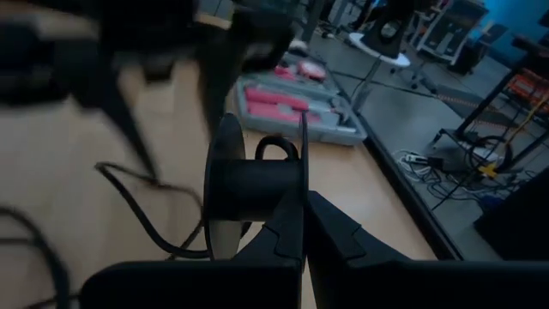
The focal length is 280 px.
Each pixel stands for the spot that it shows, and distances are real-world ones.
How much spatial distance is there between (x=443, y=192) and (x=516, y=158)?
2.310ft

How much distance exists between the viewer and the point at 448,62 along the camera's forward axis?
344.4 cm

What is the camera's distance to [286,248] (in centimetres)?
6.3

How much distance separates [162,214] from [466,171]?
2527 millimetres

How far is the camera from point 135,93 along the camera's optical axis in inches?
13.87

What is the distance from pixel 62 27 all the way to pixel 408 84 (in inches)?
151.49

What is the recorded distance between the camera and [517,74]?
7.232ft

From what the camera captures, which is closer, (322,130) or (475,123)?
(322,130)

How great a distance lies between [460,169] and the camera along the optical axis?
222.1 centimetres

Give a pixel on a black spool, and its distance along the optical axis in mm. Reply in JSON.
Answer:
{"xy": [256, 184], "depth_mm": 119}

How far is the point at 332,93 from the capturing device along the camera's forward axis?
50.2cm

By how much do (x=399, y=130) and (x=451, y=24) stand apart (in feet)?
6.263

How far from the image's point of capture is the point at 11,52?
129 mm

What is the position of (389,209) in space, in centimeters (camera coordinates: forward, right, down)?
(35.9, 14.6, 6.8)

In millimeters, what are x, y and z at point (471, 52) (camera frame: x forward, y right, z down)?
(4001, 2816, -1497)

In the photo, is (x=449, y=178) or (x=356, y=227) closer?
(x=356, y=227)

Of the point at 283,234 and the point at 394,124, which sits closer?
the point at 283,234

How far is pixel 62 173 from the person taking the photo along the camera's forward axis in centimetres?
23.9
